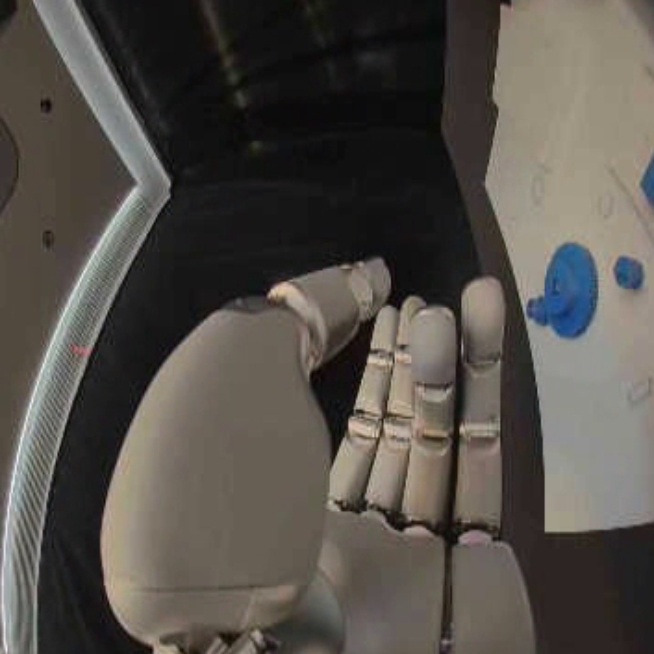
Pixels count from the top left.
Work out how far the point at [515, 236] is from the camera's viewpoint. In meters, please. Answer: 0.273 m
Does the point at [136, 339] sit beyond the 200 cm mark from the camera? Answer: no
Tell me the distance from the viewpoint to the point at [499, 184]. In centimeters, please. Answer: 31.3 cm
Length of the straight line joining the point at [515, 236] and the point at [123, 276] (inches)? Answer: 61.6 in
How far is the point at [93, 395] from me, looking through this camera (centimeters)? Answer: 79.6 cm
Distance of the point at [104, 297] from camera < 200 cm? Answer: yes
